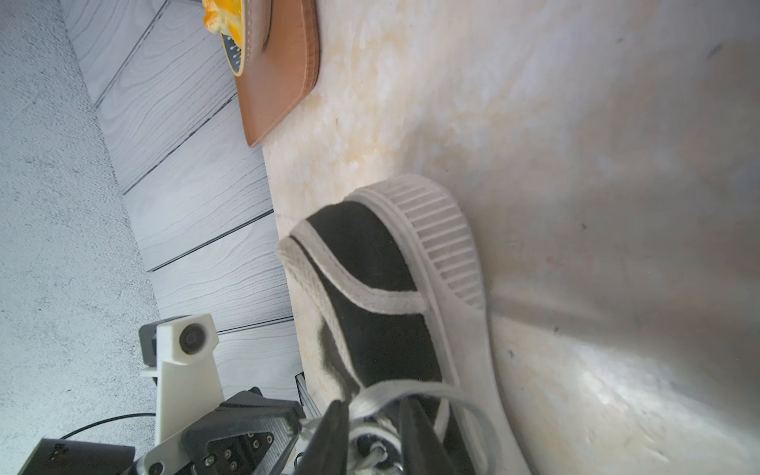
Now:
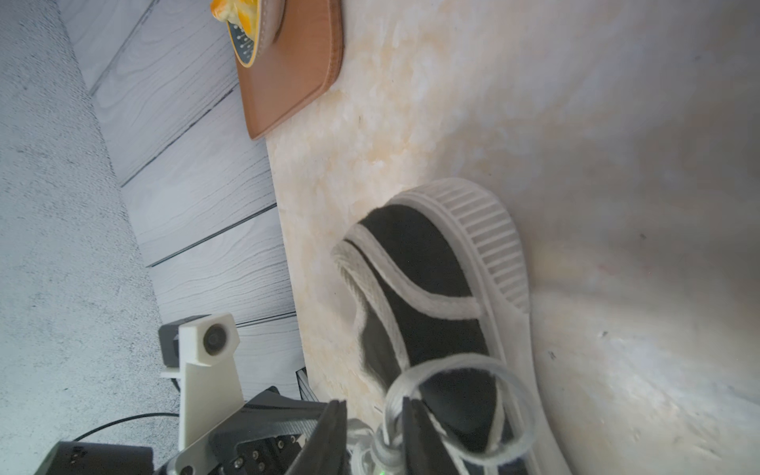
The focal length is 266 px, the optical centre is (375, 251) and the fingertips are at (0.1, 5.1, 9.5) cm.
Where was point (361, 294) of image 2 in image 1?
[305, 290]
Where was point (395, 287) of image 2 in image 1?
[335, 282]
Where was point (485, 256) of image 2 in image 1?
[430, 251]
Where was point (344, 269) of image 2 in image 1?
[286, 264]
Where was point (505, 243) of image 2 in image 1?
[455, 238]
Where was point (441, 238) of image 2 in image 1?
[386, 232]
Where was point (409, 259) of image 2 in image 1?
[351, 254]
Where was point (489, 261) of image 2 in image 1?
[436, 256]
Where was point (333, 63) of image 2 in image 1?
[310, 67]
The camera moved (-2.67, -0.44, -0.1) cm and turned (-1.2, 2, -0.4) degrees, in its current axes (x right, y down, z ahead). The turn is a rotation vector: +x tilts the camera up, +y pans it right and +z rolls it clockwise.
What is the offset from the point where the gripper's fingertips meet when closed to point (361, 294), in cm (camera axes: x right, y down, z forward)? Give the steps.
Match in image 1: (305, 290)
Lens distortion: small
With the camera's turn undone = (305, 290) rotated by (1.2, -2, 0.4) degrees = (295, 284)
Parallax in x = 295 − 361 = -66 px
Pixels from centre = 295 − 375 = -80 px
Depth = (focal length × move right − pixels from centre × move ahead) / parallax = (266 × (-2.67) − (-80) × (-0.1)) / (-66) = (-710.22 − 8) / (-66) = -718.22 / (-66) = 10.9 cm
Right of the camera ≈ -0.6 cm
Down from the camera ≈ 1.6 cm
From the fingertips = (right, down, depth) − fingertips = (-0.6, 1.6, 10.9) − (0.1, 5.1, 9.5) = (-0.7, -3.5, 1.4) cm
If I closed now, would that point be between the fingertips? no
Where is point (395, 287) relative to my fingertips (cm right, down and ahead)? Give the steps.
Match in image 1: (335, 282)
Lens distortion: small
With the camera's turn undone = (335, 282) rotated by (1.2, -2, 0.4) degrees = (325, 276)
Parallax in x = 325 − 395 = -70 px
Pixels from centre = 325 − 375 = -50 px
Depth = (focal length × move right − pixels from centre × move ahead) / parallax = (266 × (-2.67) − (-50) × (-0.1)) / (-70) = (-710.22 − 5) / (-70) = -715.22 / (-70) = 10.2 cm
Right of the camera = (x − centre x) × depth / focal length = (395 − 375) × 10.2 / 266 = 0.8 cm
Down from the camera = (y − centre y) × depth / focal length = (287 − 251) × 10.2 / 266 = 1.4 cm
From the fingertips = (right, down, depth) − fingertips = (0.8, 1.4, 10.2) − (0.1, 5.1, 9.5) = (0.7, -3.7, 0.7) cm
If I closed now, would that point be between the fingertips? no
